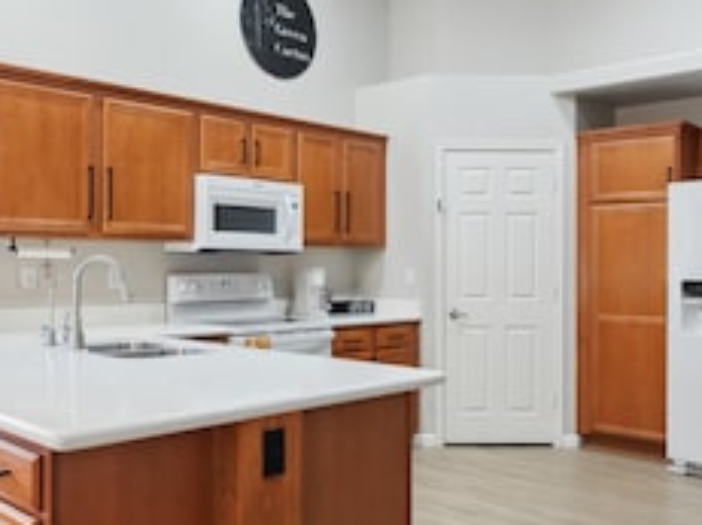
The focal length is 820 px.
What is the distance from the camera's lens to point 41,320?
4.13m

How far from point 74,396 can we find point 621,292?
4.16 m

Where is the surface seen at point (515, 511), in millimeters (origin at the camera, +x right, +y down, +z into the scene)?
(814, 1252, 4126)

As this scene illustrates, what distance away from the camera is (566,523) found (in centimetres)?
394

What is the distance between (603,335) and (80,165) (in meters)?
3.46

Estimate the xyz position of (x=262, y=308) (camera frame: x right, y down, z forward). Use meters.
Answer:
(-0.56, 0.29, 5.17)

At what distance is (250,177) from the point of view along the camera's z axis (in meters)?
4.85

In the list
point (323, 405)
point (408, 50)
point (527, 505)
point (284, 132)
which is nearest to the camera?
point (323, 405)

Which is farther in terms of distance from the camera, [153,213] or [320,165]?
[320,165]

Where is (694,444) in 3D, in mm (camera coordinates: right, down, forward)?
(1981, 1061, 4809)

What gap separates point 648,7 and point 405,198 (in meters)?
1.99

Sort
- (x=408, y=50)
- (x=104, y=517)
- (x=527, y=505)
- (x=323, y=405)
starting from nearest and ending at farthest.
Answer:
(x=104, y=517), (x=323, y=405), (x=527, y=505), (x=408, y=50)

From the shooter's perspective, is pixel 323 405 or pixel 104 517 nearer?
pixel 104 517

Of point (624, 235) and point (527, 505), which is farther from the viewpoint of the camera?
point (624, 235)

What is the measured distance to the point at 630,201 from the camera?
17.6ft

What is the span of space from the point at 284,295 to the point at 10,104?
231 cm

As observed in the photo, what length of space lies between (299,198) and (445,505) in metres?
2.02

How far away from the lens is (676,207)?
4.90 metres

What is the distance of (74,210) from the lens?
3980mm

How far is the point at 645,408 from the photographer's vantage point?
5.27 meters

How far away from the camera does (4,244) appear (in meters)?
4.01

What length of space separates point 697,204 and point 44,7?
3754 millimetres

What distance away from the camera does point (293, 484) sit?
6.79ft
